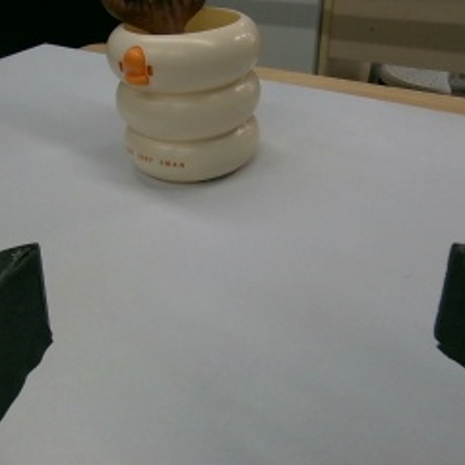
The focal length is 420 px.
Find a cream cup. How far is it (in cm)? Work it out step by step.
Pixel: (196, 61)
Edges: (111, 67), (259, 38)
Apparent size = sqrt((259 - 111)^2 + (67 - 38)^2) = 151 px
Real size ≈ 9.5 cm
Depth = focal length * real size / apparent size = 420 * 9.5 / 151 = 26.4 cm
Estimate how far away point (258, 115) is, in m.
0.391
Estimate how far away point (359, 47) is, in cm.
138.4
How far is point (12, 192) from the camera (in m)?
0.310
